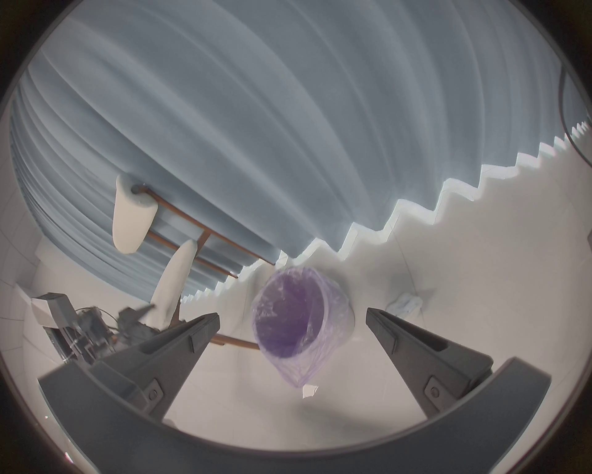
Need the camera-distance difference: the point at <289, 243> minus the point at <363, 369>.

It's 32.3 cm deeper.

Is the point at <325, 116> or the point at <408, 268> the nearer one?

The point at <325, 116> is closer.

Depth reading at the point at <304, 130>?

About 31.3 cm from the camera.

